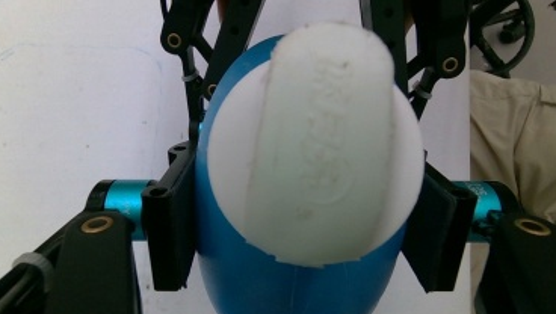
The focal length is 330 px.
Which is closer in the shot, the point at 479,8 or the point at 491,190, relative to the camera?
the point at 491,190

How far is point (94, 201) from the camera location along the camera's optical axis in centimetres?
8.2

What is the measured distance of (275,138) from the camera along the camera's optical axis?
0.201ft

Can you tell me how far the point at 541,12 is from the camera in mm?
1033

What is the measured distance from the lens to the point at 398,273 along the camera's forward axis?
30.4 cm

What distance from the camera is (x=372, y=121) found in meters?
0.062

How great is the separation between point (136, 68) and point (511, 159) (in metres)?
0.470

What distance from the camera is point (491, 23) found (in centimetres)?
93.3

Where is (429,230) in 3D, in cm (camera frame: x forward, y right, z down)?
(8.9, 4.1, 2.0)

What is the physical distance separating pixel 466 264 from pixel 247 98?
31.4cm

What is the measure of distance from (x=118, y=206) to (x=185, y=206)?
0.65 inches

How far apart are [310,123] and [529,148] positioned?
0.489 m

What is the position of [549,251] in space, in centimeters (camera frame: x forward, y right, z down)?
(6.5, 5.2, 1.8)

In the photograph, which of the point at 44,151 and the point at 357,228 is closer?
the point at 357,228

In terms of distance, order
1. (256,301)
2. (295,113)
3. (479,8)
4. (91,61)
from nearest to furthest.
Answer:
(295,113)
(256,301)
(91,61)
(479,8)

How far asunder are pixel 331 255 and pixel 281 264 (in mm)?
15

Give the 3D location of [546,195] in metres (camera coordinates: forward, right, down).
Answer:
(0.440, 0.350, 0.050)

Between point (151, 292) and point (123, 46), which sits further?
point (123, 46)

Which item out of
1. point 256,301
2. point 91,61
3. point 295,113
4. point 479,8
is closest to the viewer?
point 295,113

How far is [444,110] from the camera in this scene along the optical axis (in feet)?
1.056

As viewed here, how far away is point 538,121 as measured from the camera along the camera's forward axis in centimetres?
43.5

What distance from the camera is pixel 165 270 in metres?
0.082
